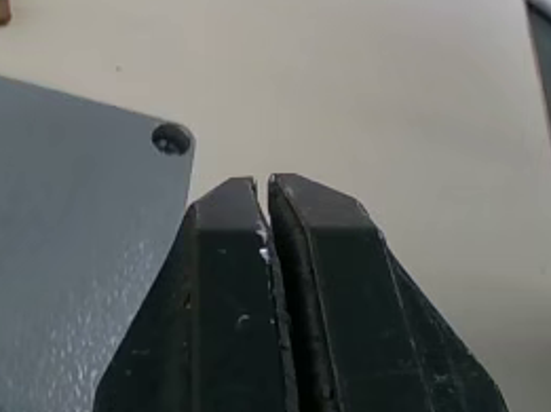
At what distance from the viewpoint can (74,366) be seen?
123mm

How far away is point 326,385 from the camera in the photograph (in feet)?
0.209

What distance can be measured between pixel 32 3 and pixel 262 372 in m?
0.208

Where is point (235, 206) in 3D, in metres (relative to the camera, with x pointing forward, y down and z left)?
(0.082, 0.000, 0.004)

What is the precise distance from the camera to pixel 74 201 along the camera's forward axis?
13.9cm

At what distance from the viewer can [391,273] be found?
74 millimetres

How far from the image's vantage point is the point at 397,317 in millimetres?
70

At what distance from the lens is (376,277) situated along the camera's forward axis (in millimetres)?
73

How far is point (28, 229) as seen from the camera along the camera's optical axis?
0.437 ft

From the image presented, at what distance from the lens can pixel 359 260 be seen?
0.075m

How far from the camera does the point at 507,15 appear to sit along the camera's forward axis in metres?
0.325

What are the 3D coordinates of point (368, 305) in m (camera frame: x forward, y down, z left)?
(0.070, 0.008, -0.007)

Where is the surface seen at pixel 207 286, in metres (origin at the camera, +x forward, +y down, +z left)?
(0.069, 0.007, 0.006)

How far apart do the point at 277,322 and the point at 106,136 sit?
91 mm
